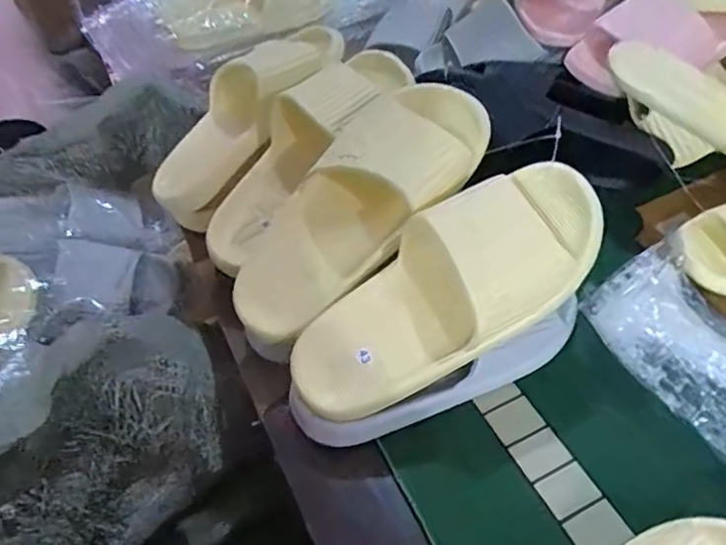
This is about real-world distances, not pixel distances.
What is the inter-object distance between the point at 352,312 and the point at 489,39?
0.49 m

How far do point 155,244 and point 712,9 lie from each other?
0.72 m

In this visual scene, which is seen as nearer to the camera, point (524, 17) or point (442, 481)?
point (442, 481)

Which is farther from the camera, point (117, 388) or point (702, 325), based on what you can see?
point (117, 388)

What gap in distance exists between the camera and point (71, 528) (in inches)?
20.12

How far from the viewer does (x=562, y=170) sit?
44.8 centimetres

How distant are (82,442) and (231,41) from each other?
2.011 ft

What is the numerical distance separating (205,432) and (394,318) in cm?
24.3

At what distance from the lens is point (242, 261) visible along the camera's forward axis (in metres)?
0.52

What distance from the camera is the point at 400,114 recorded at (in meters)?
0.48

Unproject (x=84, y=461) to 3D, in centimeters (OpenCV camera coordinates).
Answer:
(-25.5, 17.3, 53.2)

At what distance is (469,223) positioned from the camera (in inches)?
16.89

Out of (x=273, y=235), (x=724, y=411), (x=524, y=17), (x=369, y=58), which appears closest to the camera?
(x=724, y=411)

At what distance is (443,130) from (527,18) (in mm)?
373

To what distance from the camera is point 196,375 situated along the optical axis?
55.8cm

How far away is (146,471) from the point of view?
1.801 ft

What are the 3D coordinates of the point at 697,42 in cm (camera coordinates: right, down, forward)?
(38.7, -26.6, 67.2)

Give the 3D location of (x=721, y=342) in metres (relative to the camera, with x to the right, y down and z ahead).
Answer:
(0.279, 0.054, 0.453)

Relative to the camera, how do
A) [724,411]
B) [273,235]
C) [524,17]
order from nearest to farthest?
[724,411] < [273,235] < [524,17]

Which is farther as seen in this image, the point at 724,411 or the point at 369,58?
the point at 369,58

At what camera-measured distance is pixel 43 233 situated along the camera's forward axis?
2.279 ft

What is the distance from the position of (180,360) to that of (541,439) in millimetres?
332

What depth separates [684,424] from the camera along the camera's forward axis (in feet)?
1.38
